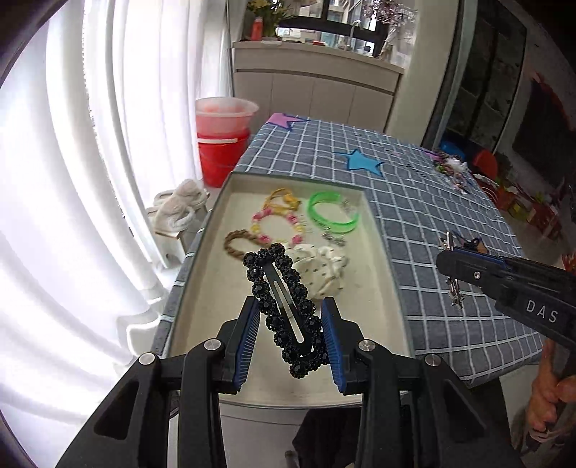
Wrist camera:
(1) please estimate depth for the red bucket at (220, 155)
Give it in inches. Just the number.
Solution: 42.6
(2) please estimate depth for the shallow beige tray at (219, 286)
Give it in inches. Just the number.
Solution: 8.9
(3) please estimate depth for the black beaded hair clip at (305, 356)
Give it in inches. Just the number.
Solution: 4.5
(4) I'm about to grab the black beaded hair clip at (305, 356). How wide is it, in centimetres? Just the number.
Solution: 2.7
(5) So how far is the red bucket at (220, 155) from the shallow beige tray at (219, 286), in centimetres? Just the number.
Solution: 104.9
